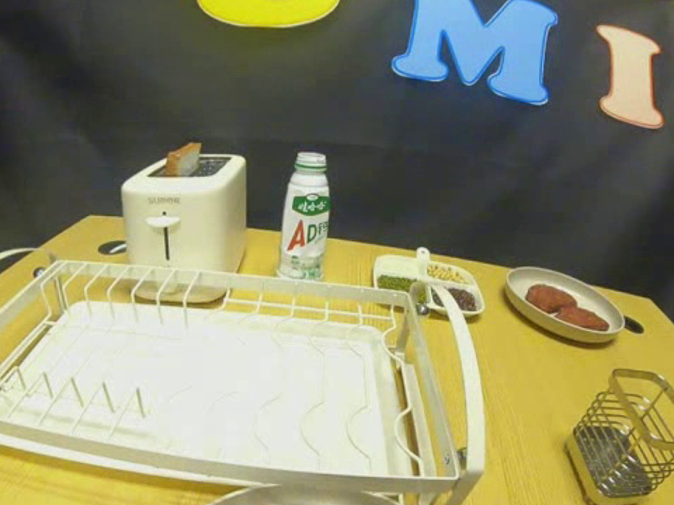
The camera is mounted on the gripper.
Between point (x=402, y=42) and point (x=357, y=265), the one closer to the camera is point (x=357, y=265).
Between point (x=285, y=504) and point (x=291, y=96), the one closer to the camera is point (x=285, y=504).
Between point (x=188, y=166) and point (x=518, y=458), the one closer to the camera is point (x=518, y=458).
